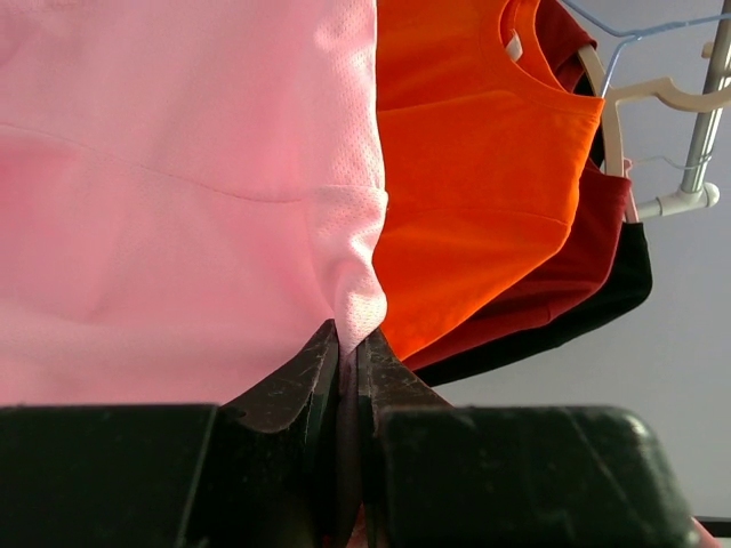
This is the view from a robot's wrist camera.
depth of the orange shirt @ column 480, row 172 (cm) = 36.4
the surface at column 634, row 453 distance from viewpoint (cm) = 3.2
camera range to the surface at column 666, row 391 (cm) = 62.0
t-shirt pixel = column 170, row 195
